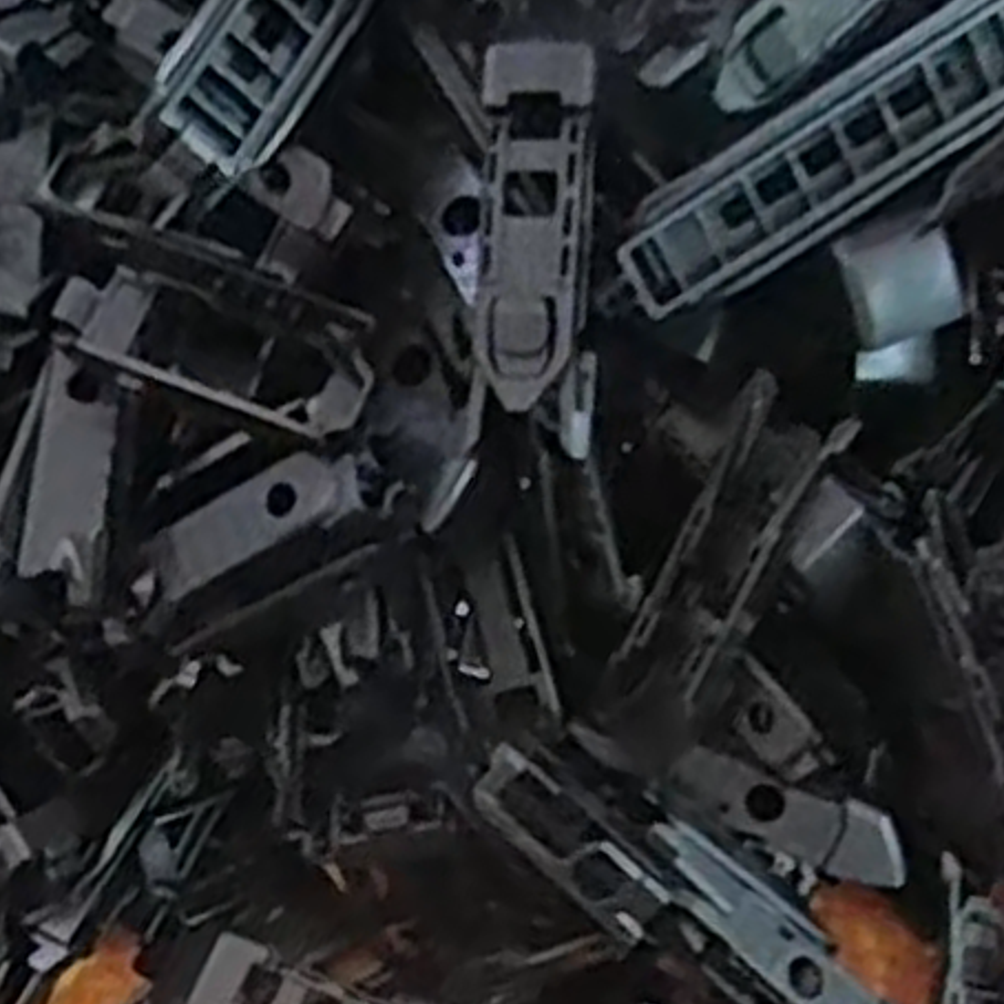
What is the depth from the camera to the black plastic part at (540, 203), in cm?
23.0
